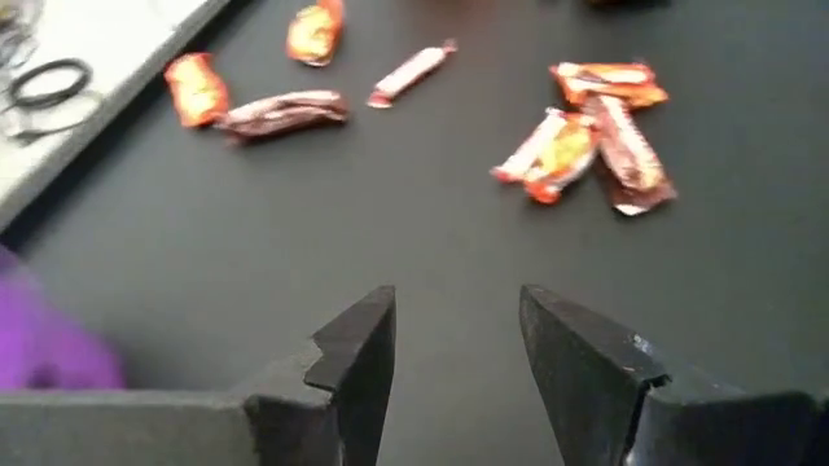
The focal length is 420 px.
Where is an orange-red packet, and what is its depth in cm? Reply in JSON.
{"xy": [619, 79], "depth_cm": 31.4}
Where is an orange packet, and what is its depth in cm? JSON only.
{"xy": [194, 82], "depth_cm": 34.8}
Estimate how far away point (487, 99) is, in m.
0.341
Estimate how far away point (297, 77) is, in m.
0.370
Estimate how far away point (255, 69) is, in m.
0.379
